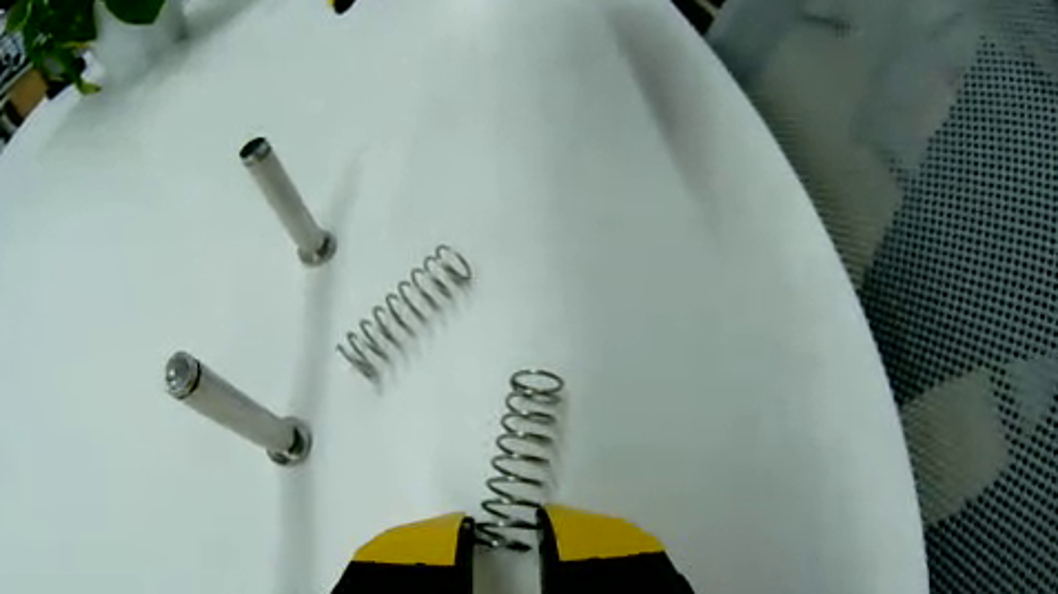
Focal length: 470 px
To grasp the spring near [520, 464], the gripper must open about 1.7 centimetres.
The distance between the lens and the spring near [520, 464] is 13.3 centimetres.
